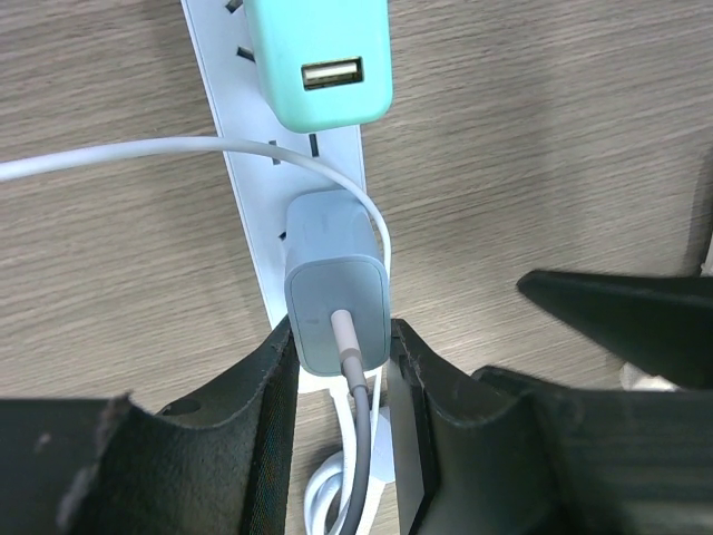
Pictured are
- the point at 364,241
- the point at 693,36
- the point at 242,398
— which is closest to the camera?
the point at 242,398

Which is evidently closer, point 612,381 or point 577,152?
point 577,152

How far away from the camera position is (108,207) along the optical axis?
172mm

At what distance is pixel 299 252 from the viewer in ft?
0.383

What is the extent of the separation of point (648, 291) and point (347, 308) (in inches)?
3.57

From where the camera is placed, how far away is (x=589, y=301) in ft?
0.469

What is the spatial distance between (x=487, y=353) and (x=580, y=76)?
0.473ft

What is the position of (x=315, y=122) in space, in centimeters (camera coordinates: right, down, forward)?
(-1.0, -3.5, 10.4)

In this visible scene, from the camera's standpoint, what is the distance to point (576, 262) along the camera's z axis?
230mm

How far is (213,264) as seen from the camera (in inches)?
7.48

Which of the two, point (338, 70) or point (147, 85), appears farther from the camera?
point (147, 85)

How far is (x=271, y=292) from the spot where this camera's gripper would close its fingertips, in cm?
3.1

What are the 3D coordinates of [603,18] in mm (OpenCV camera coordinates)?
(103, -105, 181)

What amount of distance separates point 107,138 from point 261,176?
0.068 m

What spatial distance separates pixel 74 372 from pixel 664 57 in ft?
0.991

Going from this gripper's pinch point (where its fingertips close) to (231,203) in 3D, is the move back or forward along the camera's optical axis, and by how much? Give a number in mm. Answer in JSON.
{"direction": "forward", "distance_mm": 32}

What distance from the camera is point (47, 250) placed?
0.173 metres

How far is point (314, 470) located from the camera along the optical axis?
25.2cm

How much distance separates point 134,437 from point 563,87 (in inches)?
8.26

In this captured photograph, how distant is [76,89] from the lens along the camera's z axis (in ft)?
0.504

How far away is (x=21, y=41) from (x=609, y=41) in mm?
226

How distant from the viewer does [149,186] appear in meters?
0.172

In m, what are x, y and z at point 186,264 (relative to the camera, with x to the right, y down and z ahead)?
(-0.073, -0.002, 0.188)

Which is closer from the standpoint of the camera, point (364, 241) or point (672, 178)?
point (364, 241)

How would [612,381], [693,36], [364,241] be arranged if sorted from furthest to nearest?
[612,381] → [693,36] → [364,241]

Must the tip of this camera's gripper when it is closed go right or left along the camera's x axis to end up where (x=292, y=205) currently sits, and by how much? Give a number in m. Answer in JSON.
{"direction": "left", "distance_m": 0.018}

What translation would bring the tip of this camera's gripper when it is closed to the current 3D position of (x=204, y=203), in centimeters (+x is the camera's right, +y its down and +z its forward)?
(-5.9, -4.5, 3.0)
